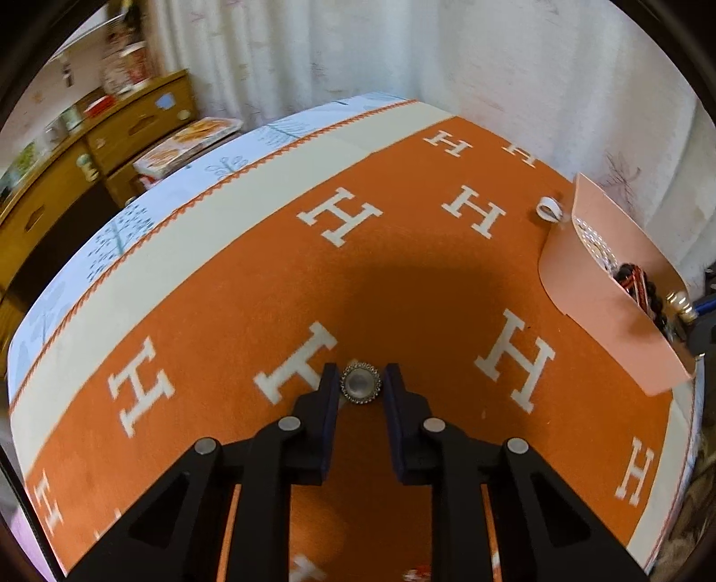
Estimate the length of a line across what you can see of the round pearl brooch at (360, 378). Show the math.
Real size ≈ 2.0 cm
Edges: (360, 361), (360, 404)
Size in pixels = 404 − 361 = 43 px
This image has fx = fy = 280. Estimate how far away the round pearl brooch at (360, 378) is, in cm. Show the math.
Depth = focal length × real size ÷ size in pixels = 280 × 2.0 ÷ 43 = 13.0 cm
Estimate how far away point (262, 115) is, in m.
0.512
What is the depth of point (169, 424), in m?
0.109
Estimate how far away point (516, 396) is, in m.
0.123
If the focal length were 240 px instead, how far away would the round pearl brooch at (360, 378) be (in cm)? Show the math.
Depth = focal length × real size ÷ size in pixels = 240 × 2.0 ÷ 43 = 11.2 cm
